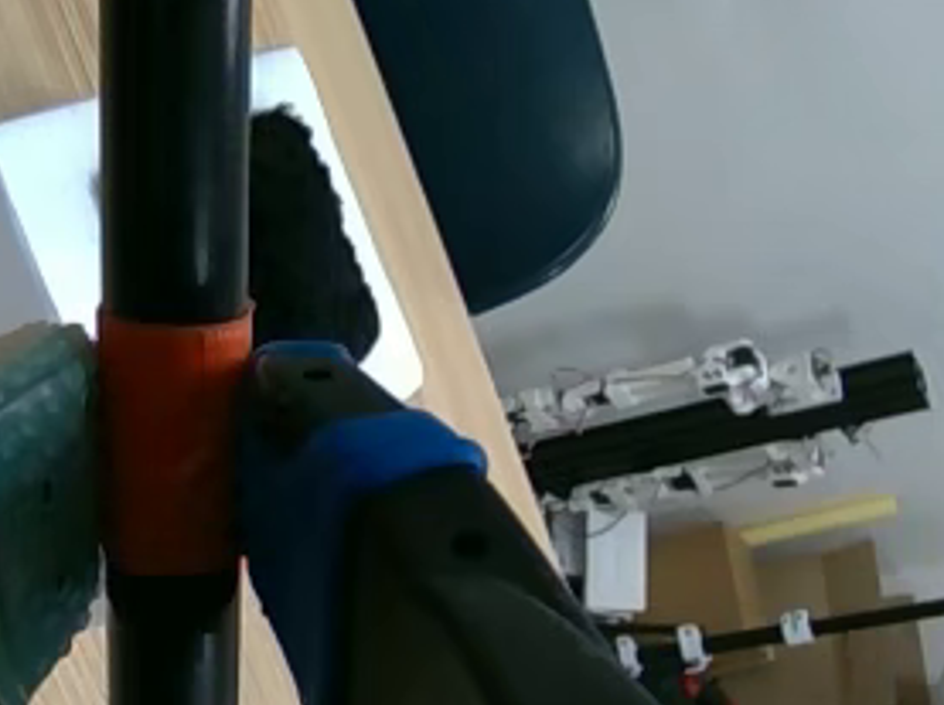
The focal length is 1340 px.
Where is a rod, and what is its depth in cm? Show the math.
Pixel: (178, 52)
Endpoints: (97, 357), (247, 357)
Apparent size = 247 - 97 = 150 px
Real size: about 1.3 cm
Depth = focal length * real size / apparent size = 1340 * 1.3 / 150 = 11.6 cm
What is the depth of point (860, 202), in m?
1.724
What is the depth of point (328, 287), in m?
0.364
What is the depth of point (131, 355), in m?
0.116
